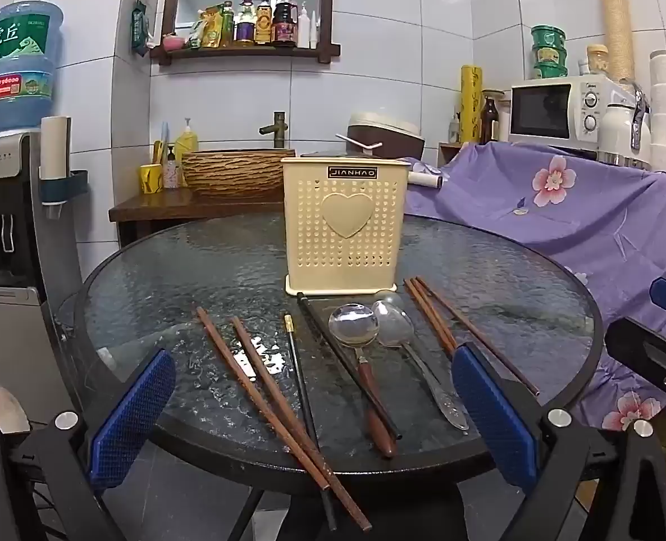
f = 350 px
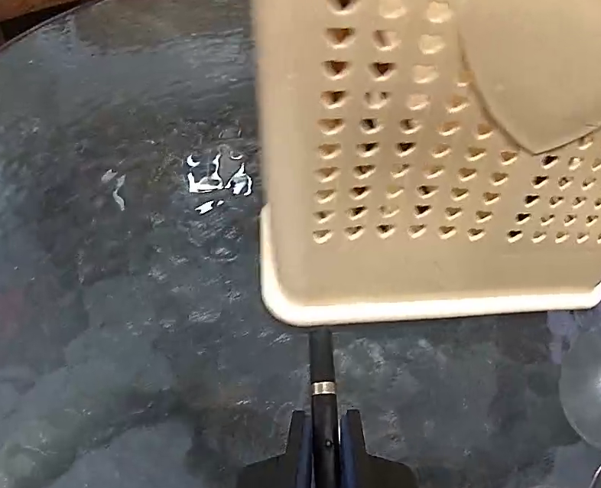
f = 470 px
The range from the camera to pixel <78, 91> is twenty-eight centimetres.
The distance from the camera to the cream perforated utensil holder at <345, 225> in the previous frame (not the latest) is thirty-eight centimetres.
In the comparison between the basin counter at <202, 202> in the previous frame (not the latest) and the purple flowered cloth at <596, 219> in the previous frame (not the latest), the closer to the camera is the purple flowered cloth.
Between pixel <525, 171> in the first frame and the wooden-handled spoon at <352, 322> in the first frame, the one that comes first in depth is the wooden-handled spoon at <352, 322> in the first frame.
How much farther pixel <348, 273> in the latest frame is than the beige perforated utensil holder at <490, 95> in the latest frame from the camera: five centimetres.
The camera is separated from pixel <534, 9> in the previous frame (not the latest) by ninety-seven centimetres.
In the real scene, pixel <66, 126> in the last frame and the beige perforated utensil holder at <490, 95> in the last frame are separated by twenty-four centimetres, point to point.
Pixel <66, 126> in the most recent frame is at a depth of twenty-four centimetres.
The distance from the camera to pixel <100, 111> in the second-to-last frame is seventy-nine centimetres.
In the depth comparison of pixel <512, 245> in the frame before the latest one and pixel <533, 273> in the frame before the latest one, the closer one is pixel <533, 273> in the frame before the latest one.
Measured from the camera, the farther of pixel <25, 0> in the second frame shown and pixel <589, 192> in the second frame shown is pixel <25, 0> in the second frame shown.
